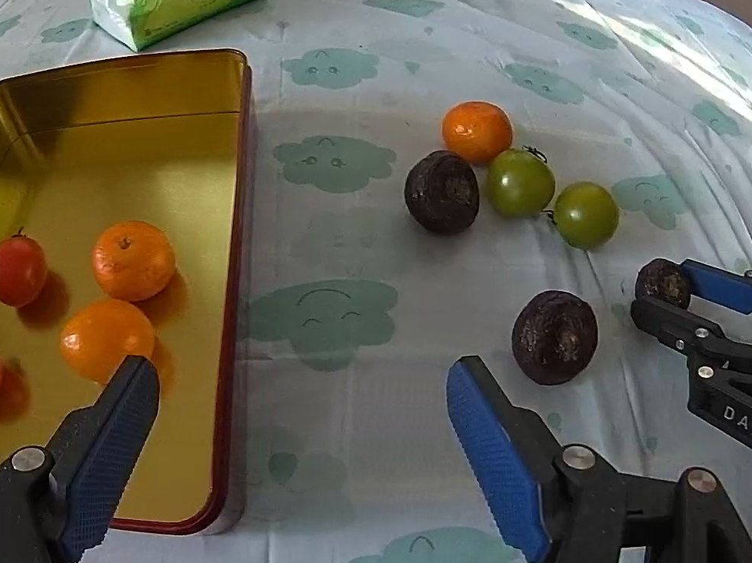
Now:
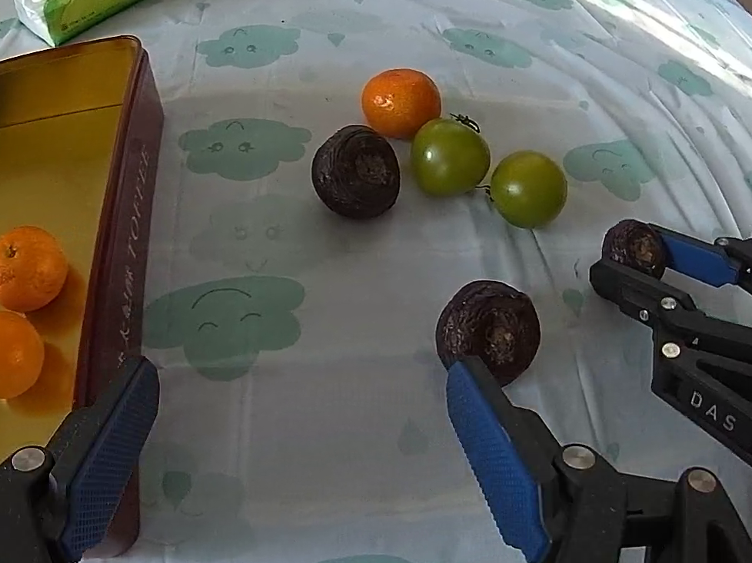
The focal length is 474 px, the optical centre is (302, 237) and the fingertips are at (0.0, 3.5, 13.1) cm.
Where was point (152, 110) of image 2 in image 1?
[252, 121]
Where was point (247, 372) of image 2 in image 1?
[348, 364]
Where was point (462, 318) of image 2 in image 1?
[538, 321]
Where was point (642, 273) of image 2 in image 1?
[673, 305]
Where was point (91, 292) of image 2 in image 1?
[229, 285]
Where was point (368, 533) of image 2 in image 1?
[453, 507]
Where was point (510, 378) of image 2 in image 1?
[570, 376]
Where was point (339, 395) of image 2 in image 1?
[429, 386]
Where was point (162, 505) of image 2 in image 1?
[268, 484]
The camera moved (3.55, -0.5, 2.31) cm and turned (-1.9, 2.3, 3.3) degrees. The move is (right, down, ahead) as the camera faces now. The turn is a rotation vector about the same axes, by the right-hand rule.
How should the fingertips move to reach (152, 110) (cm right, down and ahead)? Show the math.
In image 1: (252, 121)
Lens distortion: too large to triangulate
Depth by eye ~ 23.0 cm
Right of the camera ~ -7.7 cm
Down from the camera ~ -6.6 cm
Offset = (right, down, depth) - fingertips = (-7.7, -6.6, 23.0) - (0.0, 3.5, 13.1) = (-7.7, -10.1, 9.9) cm
Is that point where the fingertips would close? no
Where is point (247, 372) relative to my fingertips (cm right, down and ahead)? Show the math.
In image 1: (348, 364)
Lens distortion: small
Without the rotation = (348, 364) rotated by (1.9, -2.3, -3.3) degrees = (335, 345)
Disparity in x = 335 - 247 = 88 px
Pixels from centre = 335 - 302 = 33 px
Depth = (focal length * move right - pixels from centre * move ahead) / disparity = (474 * 3.55 - 33 * 2.31) / 88 = (1682.7 - 76.23) / 88 = 1606.47 / 88 = 18.3 cm
Right of the camera = (x - centre x) * depth / focal length = (247 - 302) * 18.3 / 474 = -2.1 cm
Down from the camera = (y - centre y) * depth / focal length = (372 - 237) * 18.3 / 474 = 5.2 cm
Offset = (right, down, depth) - fingertips = (-2.1, 5.2, 18.3) - (0.0, 3.5, 13.1) = (-2.1, 1.7, 5.2) cm
Is that point where the fingertips would close? no
